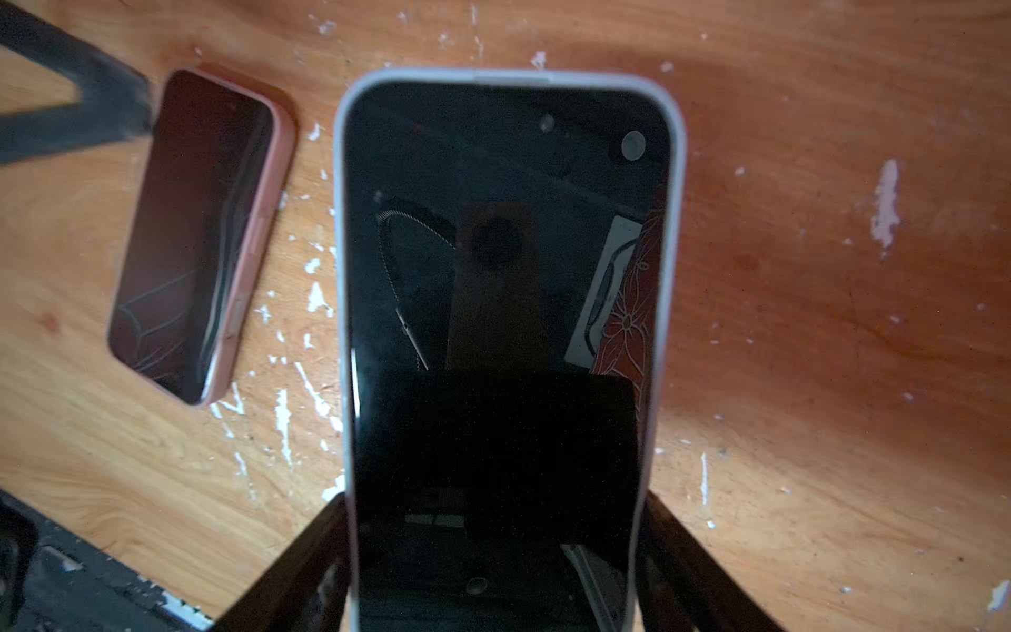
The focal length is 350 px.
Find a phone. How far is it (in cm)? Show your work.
Pixel: (222, 141)
Opposite edges: (160, 387), (237, 84)
Size in pixels = sqrt((237 - 160)^2 + (387 - 84)^2) = 313 px
True size: about 14.9 cm
Distance from the camera = focal length * true size / size in pixels = 350 * 14.9 / 313 = 16.7 cm
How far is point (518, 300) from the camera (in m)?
0.083
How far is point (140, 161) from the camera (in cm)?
19.1
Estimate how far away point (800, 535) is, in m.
0.141
